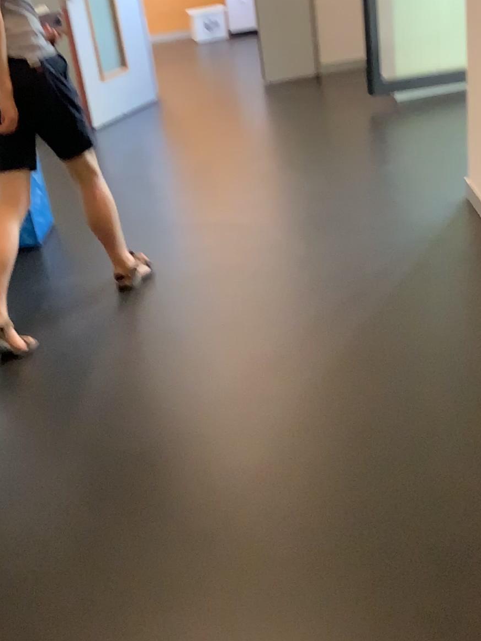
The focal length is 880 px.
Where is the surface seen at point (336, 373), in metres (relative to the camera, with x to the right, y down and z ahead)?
(0.31, 0.17, 2.85)

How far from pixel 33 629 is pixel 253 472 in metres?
0.72

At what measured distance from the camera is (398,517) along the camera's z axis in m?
2.19

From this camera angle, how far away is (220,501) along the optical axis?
234cm

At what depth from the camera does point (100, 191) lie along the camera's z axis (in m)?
3.45

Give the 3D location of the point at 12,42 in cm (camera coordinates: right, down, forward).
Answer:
(-78, -96, 302)

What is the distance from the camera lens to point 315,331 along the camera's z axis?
3117 mm

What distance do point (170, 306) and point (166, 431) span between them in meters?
0.89

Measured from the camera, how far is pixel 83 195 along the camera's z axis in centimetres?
344

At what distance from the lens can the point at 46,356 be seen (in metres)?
3.25

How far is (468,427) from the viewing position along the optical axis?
2.49 meters

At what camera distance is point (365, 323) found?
123 inches

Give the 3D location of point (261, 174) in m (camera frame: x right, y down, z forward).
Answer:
(0.11, -0.80, 4.85)

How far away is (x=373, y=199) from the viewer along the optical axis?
4216 mm
